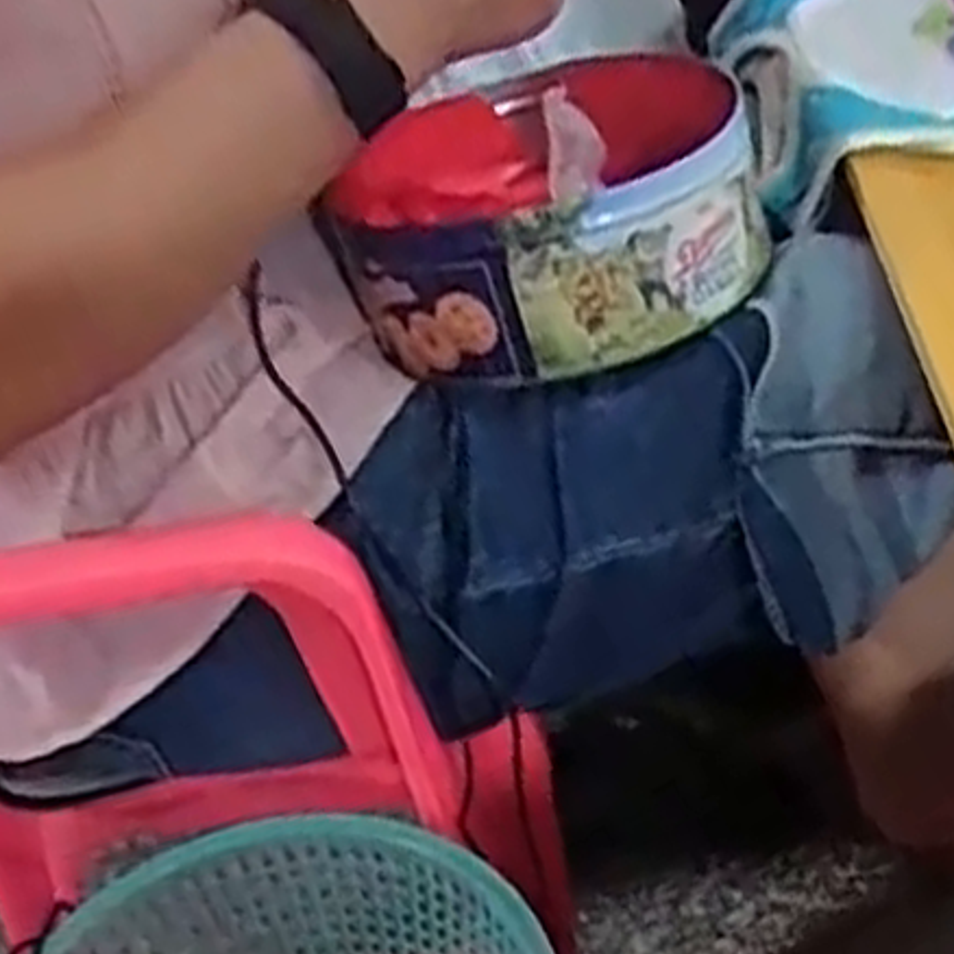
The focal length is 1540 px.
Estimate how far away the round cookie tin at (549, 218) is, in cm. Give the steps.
Opposite edges: (345, 266), (752, 151)
True span ≈ 19.4 cm
Apparent span = √((752 − 345)² + (266 − 151)²) = 423 px
Depth = focal length × true span / apparent span = 1540 × 19.4 / 423 = 70.6 cm
